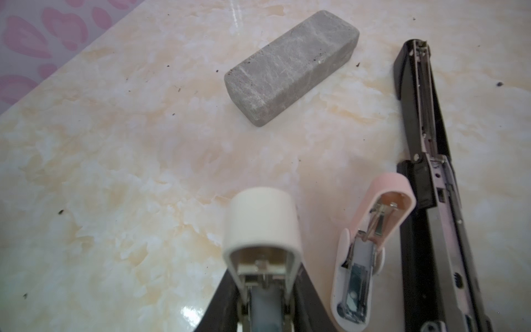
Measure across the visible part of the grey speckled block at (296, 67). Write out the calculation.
Real size ~ 7.0 cm
Edge pixels: (275, 39), (312, 87)
Size in the image = sqrt((312 - 275)**2 + (87 - 39)**2) = 61 px
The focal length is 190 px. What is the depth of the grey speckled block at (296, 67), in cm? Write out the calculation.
Distance = focal length * real size / size in the image = 190 * 7.0 / 61 = 21.8 cm
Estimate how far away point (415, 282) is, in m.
0.14
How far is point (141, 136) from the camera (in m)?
0.24
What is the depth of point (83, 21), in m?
0.38
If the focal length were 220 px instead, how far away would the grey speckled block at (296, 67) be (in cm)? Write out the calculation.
Distance = focal length * real size / size in the image = 220 * 7.0 / 61 = 25.2 cm
